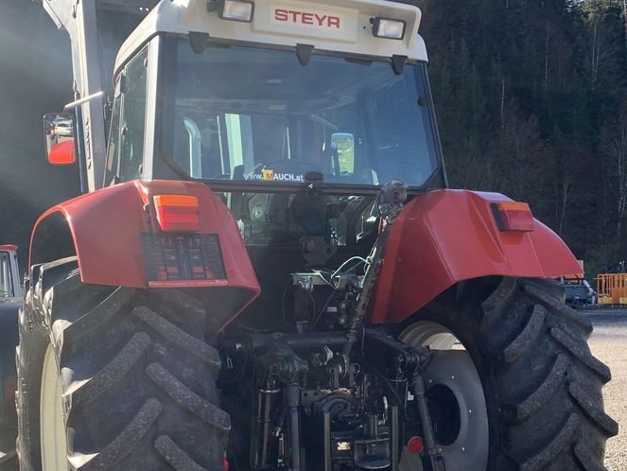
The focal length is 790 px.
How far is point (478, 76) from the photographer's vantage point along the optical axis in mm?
44815

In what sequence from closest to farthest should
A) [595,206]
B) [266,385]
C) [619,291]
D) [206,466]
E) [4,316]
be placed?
1. [206,466]
2. [266,385]
3. [4,316]
4. [619,291]
5. [595,206]

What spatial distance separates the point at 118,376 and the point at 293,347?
0.95 m

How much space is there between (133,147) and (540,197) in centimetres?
4022

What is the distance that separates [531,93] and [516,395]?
156 ft

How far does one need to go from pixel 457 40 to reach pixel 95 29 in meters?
42.5

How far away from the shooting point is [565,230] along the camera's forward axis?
43226 mm

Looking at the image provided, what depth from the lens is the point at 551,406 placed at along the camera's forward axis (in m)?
3.18

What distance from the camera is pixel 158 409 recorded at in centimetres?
251

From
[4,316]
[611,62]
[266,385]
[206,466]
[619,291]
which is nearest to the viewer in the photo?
[206,466]

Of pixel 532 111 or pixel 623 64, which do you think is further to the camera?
pixel 623 64

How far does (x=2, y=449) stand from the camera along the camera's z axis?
14.6 feet

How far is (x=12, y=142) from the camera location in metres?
23.4

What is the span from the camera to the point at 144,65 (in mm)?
3691

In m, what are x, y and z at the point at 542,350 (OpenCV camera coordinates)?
(0.95, 0.48, 3.26)

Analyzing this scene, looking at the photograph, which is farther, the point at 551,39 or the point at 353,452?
the point at 551,39

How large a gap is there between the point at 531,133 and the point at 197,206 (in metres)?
41.8

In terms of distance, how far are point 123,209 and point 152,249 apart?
22 cm

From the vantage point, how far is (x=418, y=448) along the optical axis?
11.0ft

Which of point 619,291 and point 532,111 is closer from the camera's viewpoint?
point 619,291

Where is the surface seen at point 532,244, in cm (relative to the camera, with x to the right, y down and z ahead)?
(96, 4, 345)

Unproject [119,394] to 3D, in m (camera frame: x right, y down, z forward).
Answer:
(-0.63, 0.52, 2.53)

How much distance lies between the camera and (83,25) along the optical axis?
18.6ft
